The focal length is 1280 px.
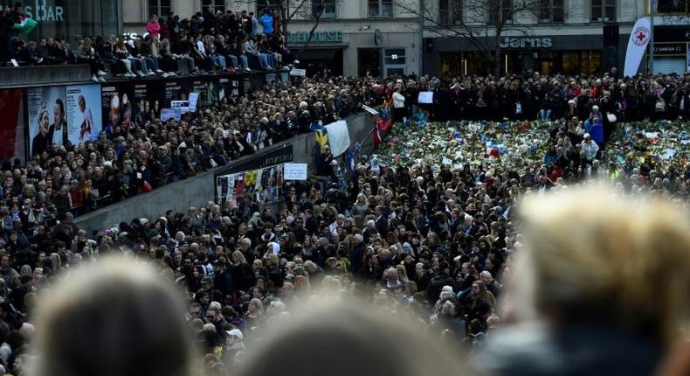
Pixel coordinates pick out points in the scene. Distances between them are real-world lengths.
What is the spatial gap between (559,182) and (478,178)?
19.8ft

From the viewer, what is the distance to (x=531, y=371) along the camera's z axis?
2.16 metres

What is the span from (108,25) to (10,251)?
21336 millimetres

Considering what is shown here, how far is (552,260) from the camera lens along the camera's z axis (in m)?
2.21

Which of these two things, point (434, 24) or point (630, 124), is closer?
point (630, 124)

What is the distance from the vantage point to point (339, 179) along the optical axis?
34.7 metres

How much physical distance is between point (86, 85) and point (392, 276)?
18.0 m

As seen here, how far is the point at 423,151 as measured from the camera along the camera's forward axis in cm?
3959

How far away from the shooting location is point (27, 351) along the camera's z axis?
12.0 m

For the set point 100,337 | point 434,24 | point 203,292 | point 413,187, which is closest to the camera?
point 100,337

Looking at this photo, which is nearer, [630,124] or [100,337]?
[100,337]

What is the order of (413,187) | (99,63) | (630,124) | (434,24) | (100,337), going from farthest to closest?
1. (434,24)
2. (630,124)
3. (99,63)
4. (413,187)
5. (100,337)

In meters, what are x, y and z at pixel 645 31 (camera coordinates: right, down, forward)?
(10.70, -5.58, 45.62)

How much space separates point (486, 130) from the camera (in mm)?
40531

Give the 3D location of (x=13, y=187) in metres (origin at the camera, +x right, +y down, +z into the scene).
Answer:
(-6.28, -0.01, 24.28)

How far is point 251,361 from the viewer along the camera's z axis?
75.7 inches

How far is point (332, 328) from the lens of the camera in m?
1.88

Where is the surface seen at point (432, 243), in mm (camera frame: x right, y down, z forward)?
(1343, 849, 19625)

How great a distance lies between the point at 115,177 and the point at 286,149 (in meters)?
8.24

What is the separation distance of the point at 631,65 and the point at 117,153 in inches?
895

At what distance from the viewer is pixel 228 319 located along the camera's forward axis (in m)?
15.2

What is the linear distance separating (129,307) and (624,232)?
0.86 meters

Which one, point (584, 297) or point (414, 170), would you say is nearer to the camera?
point (584, 297)
